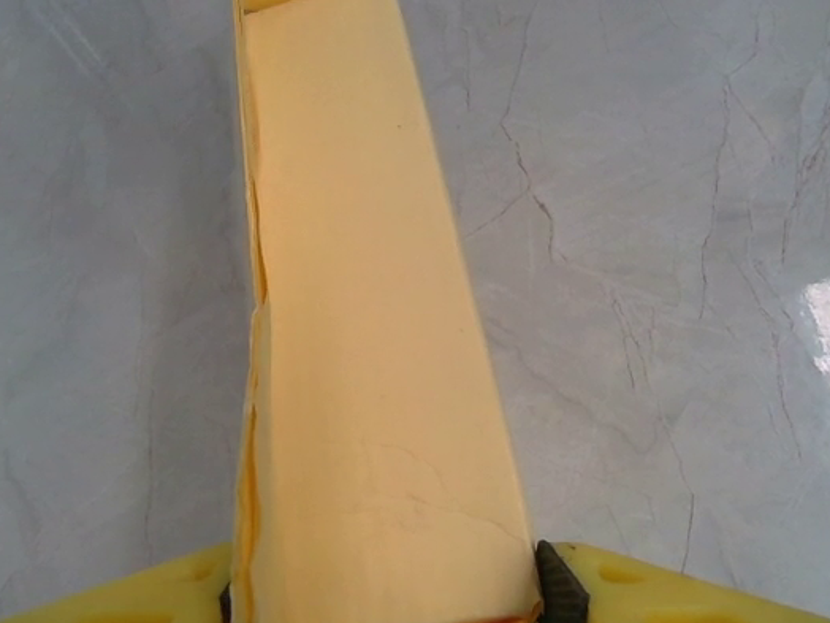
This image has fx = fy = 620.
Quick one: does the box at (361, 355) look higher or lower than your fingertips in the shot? higher
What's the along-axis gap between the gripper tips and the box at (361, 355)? 2.5cm
